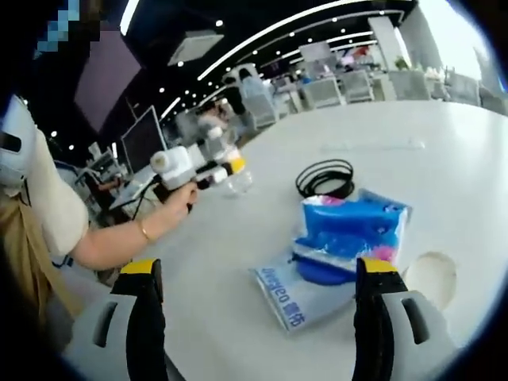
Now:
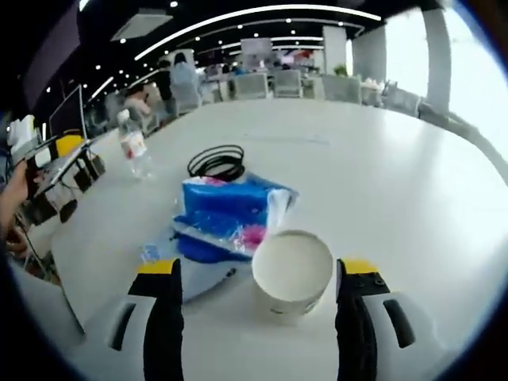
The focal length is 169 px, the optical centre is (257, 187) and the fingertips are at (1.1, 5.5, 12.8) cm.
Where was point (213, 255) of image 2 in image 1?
[337, 277]
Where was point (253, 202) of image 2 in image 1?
[382, 221]
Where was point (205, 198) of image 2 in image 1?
[330, 219]
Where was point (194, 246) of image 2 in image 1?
[315, 268]
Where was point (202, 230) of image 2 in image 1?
[329, 253]
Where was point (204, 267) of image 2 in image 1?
[327, 290]
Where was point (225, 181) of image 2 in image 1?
[341, 199]
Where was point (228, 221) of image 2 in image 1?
[356, 242]
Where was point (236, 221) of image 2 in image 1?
[365, 243]
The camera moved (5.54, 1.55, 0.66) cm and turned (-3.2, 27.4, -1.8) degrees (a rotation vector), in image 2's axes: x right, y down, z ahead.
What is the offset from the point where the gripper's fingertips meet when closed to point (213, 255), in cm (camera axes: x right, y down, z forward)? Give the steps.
In image 1: (337, 277)
Lens distortion: too large to triangulate
Depth by eye ≈ 17.5 cm
Right of the camera ≈ -4.9 cm
Down from the camera ≈ 7.6 cm
Offset = (right, down, depth) - fingertips = (-4.9, 7.6, 17.5) - (1.1, 5.5, 12.8) = (-6.0, 2.1, 4.7) cm
If I closed now, would that point be between the fingertips? no
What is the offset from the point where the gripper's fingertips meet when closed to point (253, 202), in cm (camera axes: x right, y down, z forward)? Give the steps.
In image 1: (382, 221)
Lens distortion: too large to triangulate
Depth by eye ≈ 18.3 cm
Right of the camera = (x - centre x) × depth / focal length = (253 - 257) × 18.3 / 169 = -0.4 cm
Down from the camera = (y - centre y) × depth / focal length = (202 - 187) × 18.3 / 169 = 1.6 cm
Offset = (right, down, depth) - fingertips = (-0.4, 1.6, 18.3) - (1.1, 5.5, 12.8) = (-1.5, -3.9, 5.5) cm
If I closed now, would that point be between the fingertips? no
